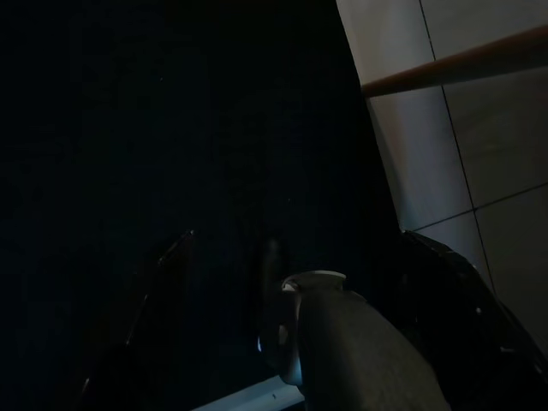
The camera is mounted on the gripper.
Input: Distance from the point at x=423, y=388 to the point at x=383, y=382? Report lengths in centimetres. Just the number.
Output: 11.6
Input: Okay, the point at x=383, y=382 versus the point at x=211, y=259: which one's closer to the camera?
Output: point at x=383, y=382
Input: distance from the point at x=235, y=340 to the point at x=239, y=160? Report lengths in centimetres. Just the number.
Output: 32.4
